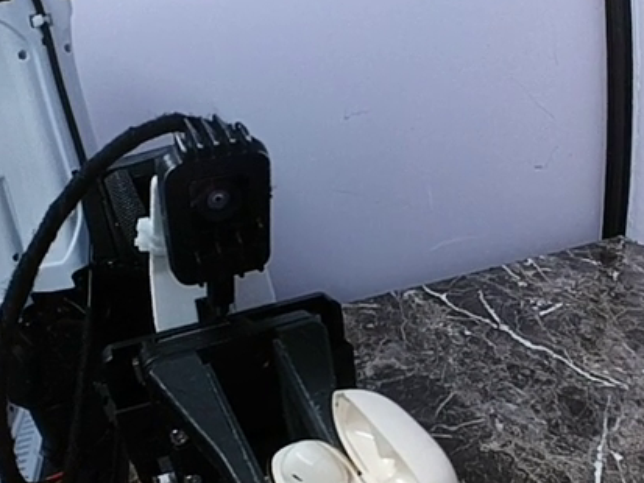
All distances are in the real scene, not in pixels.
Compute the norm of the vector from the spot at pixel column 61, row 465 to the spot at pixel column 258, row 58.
About 45.4 centimeters
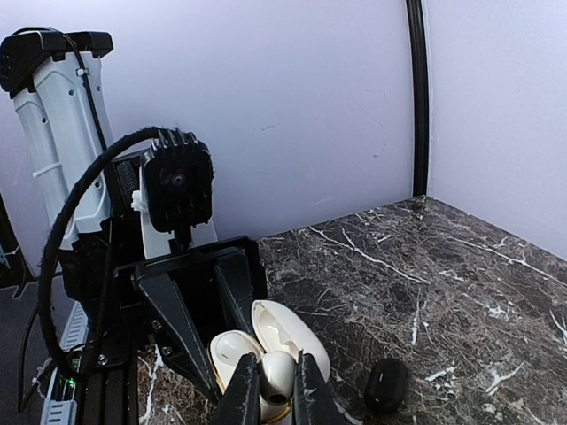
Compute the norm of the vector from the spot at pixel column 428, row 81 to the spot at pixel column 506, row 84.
About 23.6 centimeters
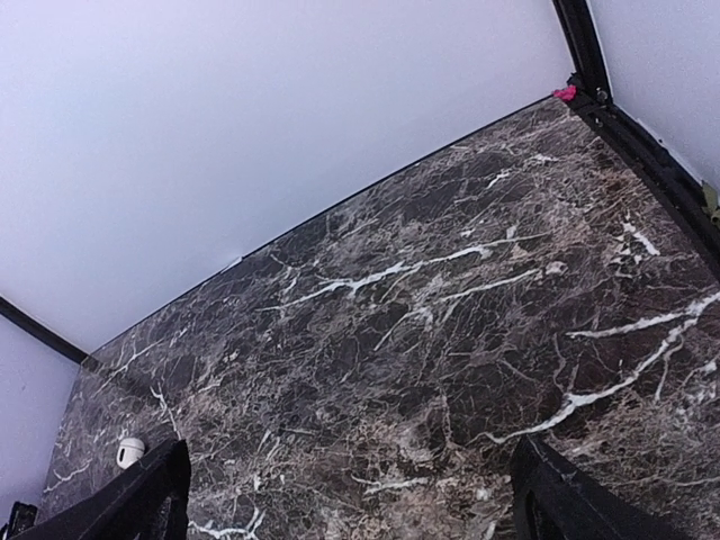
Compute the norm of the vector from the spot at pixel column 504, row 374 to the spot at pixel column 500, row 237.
About 12.2 centimeters
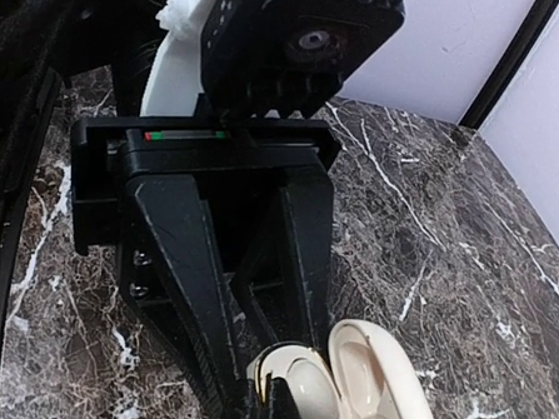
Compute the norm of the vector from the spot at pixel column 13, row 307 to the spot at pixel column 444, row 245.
About 43.1 centimeters
